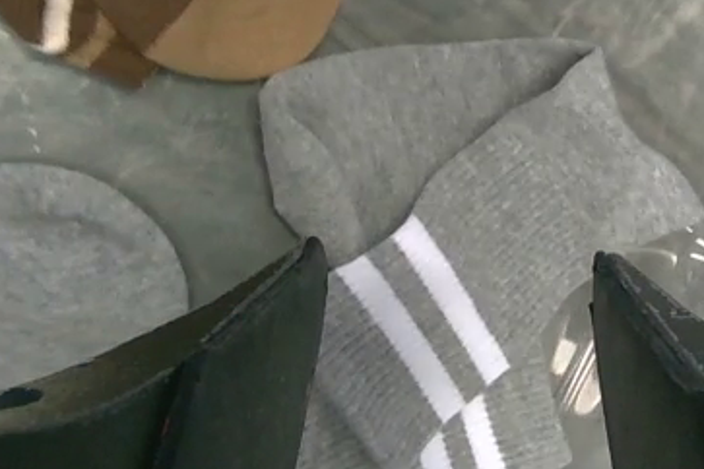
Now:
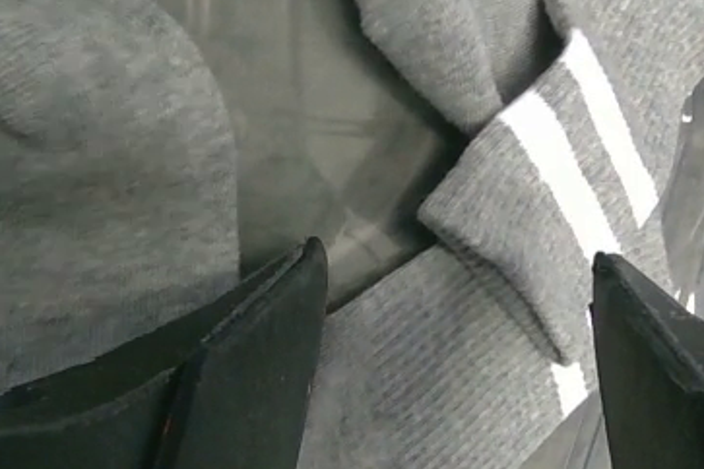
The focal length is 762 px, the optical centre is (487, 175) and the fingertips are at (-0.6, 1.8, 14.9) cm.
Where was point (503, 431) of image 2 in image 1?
out of view
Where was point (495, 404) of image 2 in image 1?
out of view
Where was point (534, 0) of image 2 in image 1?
[415, 193]
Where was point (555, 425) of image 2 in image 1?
out of view
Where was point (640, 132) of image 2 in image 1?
[499, 306]
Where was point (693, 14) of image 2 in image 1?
[577, 223]
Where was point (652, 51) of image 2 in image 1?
[529, 245]
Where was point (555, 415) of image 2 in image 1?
out of view
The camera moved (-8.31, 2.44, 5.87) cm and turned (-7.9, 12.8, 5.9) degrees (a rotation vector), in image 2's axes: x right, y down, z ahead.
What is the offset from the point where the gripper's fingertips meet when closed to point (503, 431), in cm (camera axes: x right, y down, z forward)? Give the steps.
Match in image 1: out of view, so can't triangulate
Depth by eye ≈ 19.4 cm
Right of the camera = (x - centre x) * depth / focal length = (503 - 487) * 19.4 / 762 = 0.4 cm
Down from the camera = (y - centre y) * depth / focal length = (431 - 175) * 19.4 / 762 = 6.5 cm
From the fingertips = (right, down, depth) - fingertips = (0.4, 6.5, 19.4) - (-0.6, 1.8, 14.9) = (1.0, 4.7, 4.5) cm
Between the fingers? no
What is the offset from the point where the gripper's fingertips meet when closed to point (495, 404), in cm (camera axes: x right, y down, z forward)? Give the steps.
Match in image 1: out of view, so can't triangulate
Depth by eye ≈ 19.2 cm
Right of the camera = (x - centre x) * depth / focal length = (495 - 487) * 19.2 / 762 = 0.2 cm
Down from the camera = (y - centre y) * depth / focal length = (404 - 175) * 19.2 / 762 = 5.8 cm
From the fingertips = (right, down, depth) - fingertips = (0.2, 5.8, 19.2) - (-0.6, 1.8, 14.9) = (0.8, 4.0, 4.3) cm
Between the fingers? no
